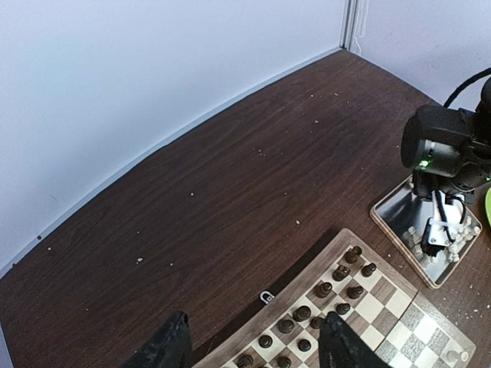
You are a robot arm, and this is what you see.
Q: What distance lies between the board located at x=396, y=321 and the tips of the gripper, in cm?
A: I estimate 28.1 centimeters.
